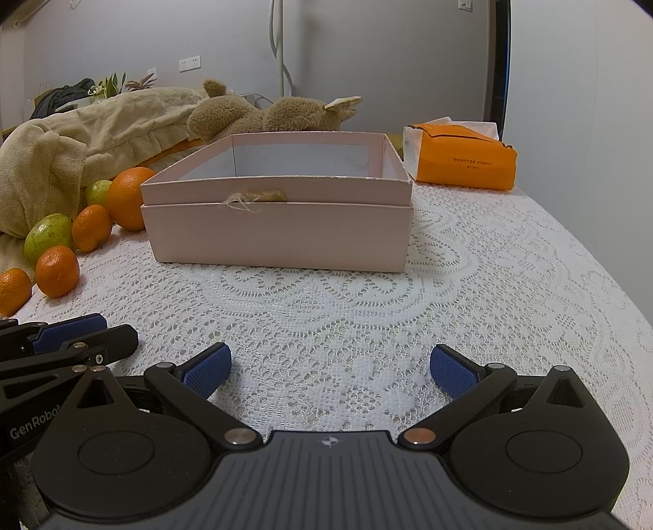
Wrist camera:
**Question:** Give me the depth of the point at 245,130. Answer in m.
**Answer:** It's 0.374 m away.

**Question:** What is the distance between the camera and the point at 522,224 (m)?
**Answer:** It's 0.299 m away.

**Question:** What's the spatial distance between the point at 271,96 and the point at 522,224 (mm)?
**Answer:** Roughly 1797 mm.

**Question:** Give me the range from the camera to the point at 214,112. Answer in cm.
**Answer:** Approximately 35.9 cm.

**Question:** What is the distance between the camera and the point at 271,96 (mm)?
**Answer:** The point at 271,96 sits about 1637 mm away.

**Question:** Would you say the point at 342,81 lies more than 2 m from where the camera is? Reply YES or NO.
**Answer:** NO

